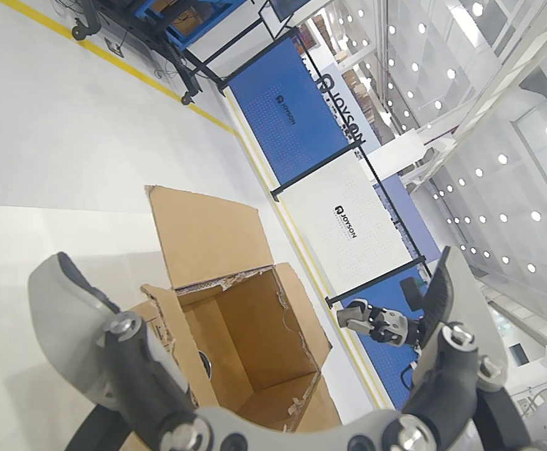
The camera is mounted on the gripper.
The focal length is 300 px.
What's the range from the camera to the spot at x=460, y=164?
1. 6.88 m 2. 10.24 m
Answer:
1. 6.88 m
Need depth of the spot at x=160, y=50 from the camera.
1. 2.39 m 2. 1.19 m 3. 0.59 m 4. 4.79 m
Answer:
1. 2.39 m
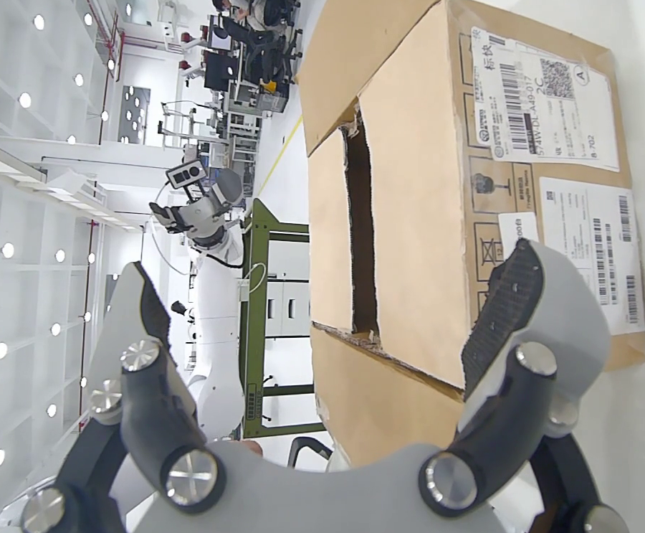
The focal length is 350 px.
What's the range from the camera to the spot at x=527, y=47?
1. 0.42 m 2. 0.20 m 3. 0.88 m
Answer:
2. 0.20 m
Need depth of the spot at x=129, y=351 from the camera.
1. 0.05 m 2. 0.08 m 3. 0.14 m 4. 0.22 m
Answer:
2. 0.08 m
